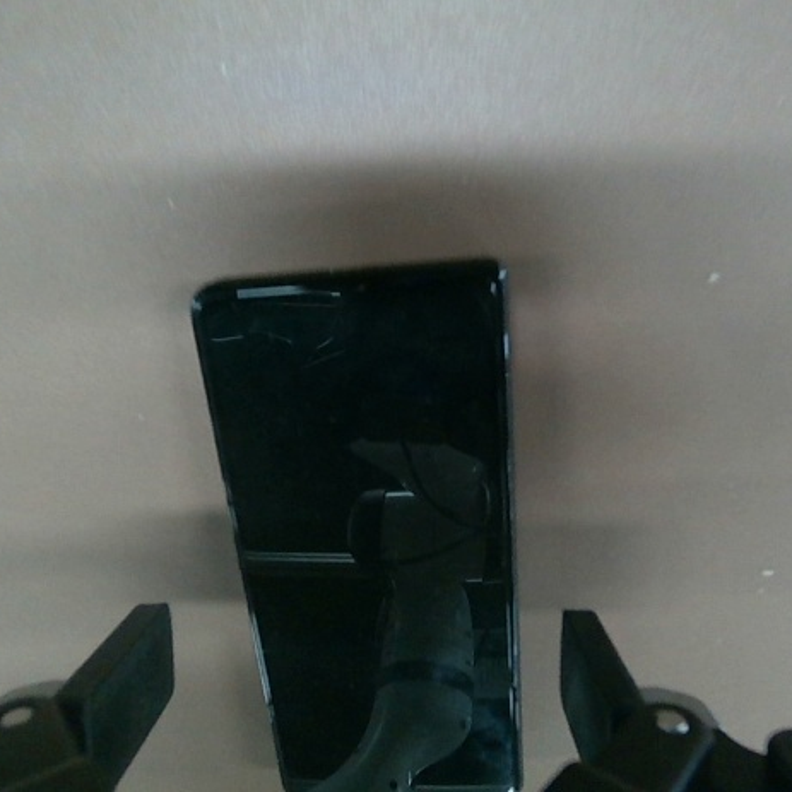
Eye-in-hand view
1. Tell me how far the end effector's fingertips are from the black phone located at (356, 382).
Straight-line range from the fingertips to the black phone located at (356, 382): 6.2 centimetres.
